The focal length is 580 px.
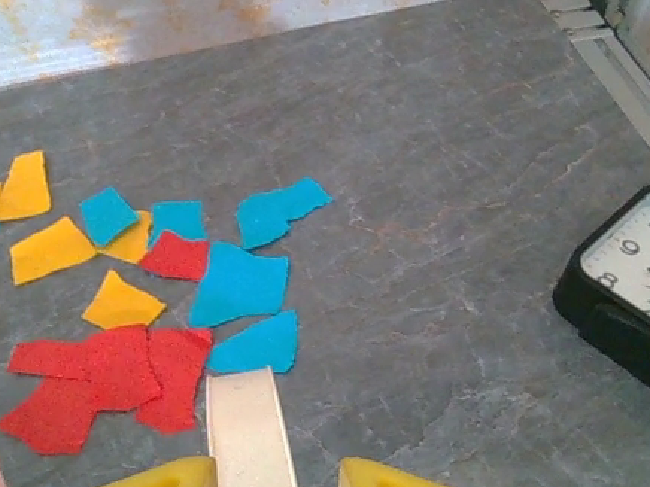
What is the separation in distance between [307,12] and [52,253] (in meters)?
0.327

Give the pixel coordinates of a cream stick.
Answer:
[251,452]

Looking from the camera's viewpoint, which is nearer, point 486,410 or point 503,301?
point 486,410

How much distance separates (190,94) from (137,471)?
1.098ft

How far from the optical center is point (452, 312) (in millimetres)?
375

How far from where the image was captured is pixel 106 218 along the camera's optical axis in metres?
0.440

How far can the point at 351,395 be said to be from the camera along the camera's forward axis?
0.345 meters

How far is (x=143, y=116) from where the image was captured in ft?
1.677

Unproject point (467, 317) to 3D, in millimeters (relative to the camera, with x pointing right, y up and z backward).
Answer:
(88, -47, -372)

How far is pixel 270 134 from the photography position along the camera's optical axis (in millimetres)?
485

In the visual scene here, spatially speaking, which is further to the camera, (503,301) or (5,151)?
(5,151)

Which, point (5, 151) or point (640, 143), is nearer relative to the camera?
point (640, 143)

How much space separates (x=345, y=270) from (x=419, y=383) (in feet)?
0.305

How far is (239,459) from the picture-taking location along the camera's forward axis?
6.16 inches

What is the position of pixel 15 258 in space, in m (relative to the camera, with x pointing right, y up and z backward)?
(-0.235, -0.011, -0.423)

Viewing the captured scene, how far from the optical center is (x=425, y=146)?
46.3 cm

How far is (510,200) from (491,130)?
7.3cm

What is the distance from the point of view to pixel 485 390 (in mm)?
342
